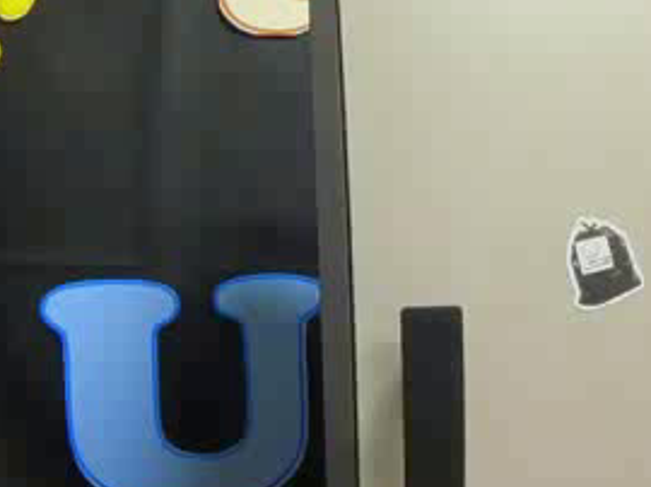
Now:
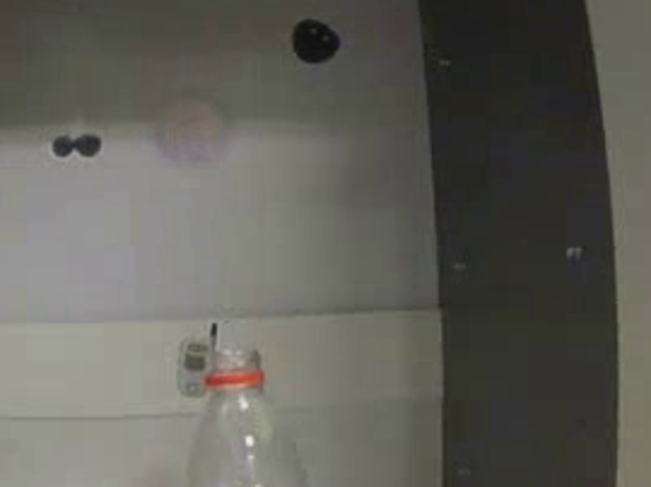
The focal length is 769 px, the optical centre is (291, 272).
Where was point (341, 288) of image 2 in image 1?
hidden
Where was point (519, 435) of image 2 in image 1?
out of view
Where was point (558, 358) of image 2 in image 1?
out of view
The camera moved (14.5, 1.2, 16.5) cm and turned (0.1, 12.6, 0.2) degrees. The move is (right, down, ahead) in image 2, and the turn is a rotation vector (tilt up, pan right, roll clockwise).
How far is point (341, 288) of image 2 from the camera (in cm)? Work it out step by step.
Match in image 1: hidden, so can't triangulate
Depth by eye ≈ 57.9 cm
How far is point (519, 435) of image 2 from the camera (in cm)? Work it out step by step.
Match in image 1: out of view, so can't triangulate
Depth by eye ≈ 43.5 cm
